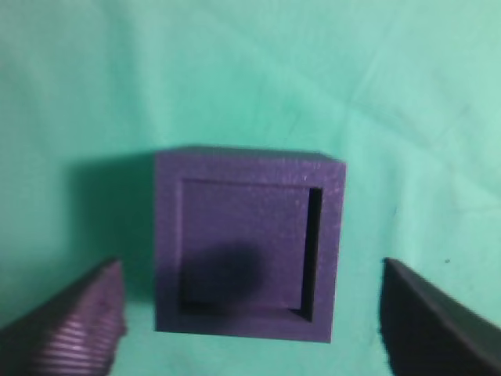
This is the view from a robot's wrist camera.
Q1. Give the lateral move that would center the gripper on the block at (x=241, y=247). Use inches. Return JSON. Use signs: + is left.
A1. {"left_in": 0.1}

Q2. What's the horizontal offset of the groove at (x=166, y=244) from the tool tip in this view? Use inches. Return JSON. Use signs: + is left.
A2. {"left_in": 1.5}

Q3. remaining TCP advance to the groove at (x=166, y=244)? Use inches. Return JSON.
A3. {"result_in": 1.9}

